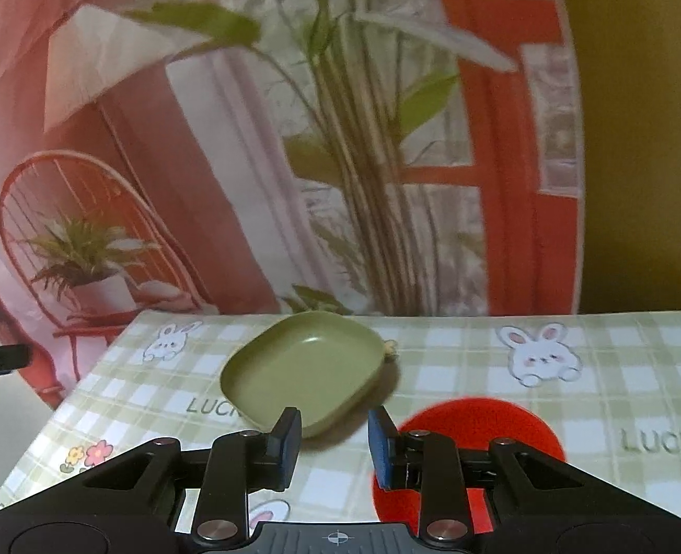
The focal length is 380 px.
Would you say the surface at <151, 504> is behind the surface at <241, 280>, depth-wise, from the camera's view?
Answer:
No.
How much more remote from the camera is the surface at <160, 129> than the surface at <314, 34> (inches)? Just the number.
Answer:
3.3
Say how far the printed backdrop at <351, 141> is from the surface at <360, 330>. Measure in inches. Just the number.
Answer:
7.4
What depth does the camera see the red round mat at (inches)? Just the number.
Answer:
9.3
Give the pixel coordinates of a green rounded-square plate.
Answer:
<307, 371>
